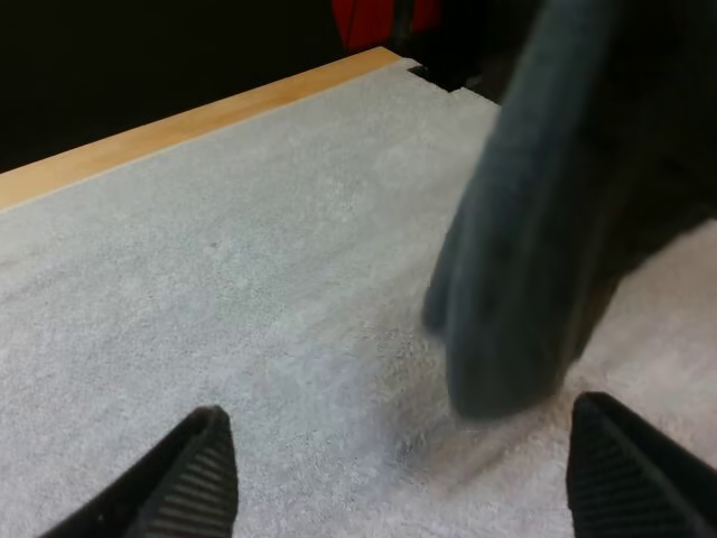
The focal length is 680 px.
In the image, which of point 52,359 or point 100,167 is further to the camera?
point 100,167

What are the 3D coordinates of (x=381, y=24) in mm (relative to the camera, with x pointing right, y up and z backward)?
(15, 443, -1181)

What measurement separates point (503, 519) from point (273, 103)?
0.514 metres

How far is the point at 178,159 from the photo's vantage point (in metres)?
0.654

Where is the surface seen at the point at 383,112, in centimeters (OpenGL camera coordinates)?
(1.2, 18.6, -75.6)

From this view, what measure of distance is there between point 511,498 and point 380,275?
211 mm

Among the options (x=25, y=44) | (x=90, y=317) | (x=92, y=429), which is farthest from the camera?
(x=25, y=44)

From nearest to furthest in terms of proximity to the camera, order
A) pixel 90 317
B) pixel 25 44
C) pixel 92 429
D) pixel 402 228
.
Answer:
1. pixel 92 429
2. pixel 90 317
3. pixel 402 228
4. pixel 25 44

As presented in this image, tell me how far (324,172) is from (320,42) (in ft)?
1.786

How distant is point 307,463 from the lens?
0.431m

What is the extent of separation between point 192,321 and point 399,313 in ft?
0.514

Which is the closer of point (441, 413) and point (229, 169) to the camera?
point (441, 413)

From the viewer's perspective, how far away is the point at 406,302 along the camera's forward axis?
0.542 metres

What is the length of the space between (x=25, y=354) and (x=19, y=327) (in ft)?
0.088

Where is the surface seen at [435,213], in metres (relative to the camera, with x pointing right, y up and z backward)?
(0.058, 0.063, -0.629)

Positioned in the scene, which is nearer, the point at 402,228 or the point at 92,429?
the point at 92,429

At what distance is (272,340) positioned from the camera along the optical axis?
502 mm

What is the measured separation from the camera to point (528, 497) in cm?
42.7

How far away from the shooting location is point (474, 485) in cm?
42.9

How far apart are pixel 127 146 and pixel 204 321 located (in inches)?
9.79

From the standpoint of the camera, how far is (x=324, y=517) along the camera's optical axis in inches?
15.96

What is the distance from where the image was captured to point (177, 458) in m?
0.087

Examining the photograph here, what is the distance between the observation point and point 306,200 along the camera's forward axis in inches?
24.71
